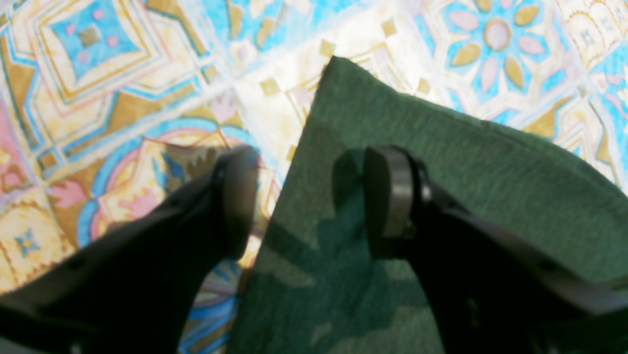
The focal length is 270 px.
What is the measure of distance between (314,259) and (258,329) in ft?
0.135

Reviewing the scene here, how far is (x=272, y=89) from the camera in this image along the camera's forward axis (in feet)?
0.407

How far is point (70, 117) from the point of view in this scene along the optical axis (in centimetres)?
11.2

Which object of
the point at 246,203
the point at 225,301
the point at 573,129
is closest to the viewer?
the point at 246,203

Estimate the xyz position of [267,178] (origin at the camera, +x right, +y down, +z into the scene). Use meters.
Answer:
(-0.024, 0.000, 0.124)

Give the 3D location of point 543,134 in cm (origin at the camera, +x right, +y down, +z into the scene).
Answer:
(12.3, -2.4, 14.4)

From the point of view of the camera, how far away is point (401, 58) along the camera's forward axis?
0.133 metres

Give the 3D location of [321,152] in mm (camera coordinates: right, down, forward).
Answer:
(1, -13, 126)

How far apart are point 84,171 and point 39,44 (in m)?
0.057

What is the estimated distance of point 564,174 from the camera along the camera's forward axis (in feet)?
0.475

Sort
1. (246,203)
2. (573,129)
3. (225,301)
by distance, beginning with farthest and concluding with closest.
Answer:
(573,129) > (225,301) > (246,203)

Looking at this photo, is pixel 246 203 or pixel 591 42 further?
pixel 591 42

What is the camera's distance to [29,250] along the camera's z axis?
4.33 inches

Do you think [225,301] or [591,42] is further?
[591,42]

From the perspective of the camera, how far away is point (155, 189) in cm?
11.7

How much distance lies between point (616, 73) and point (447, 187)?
127 millimetres

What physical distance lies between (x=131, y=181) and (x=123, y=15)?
0.072 metres

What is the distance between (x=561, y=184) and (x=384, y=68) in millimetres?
117

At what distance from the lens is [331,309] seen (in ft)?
0.423

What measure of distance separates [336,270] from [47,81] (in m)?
0.151

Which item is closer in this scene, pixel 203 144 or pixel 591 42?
pixel 203 144

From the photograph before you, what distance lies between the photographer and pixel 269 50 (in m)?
0.124

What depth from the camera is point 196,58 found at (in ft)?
0.391
